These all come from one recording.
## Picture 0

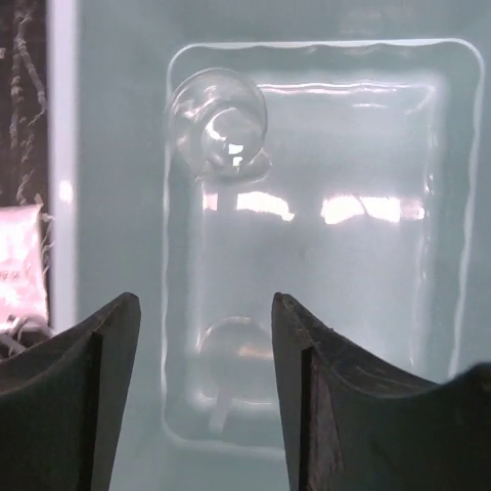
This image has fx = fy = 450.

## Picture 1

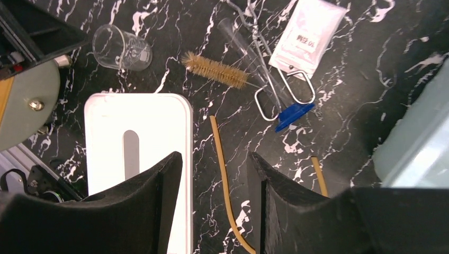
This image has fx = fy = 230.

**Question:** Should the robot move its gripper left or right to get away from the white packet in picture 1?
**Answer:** left

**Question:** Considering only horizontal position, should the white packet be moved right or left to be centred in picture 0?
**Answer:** right

